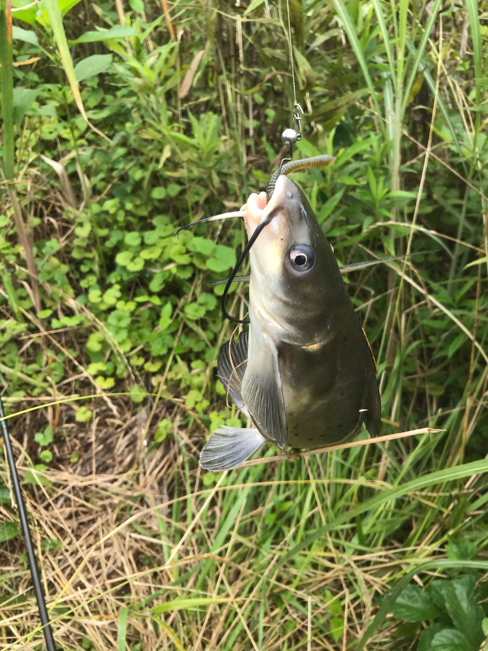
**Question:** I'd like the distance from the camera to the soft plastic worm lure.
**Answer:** 215mm.

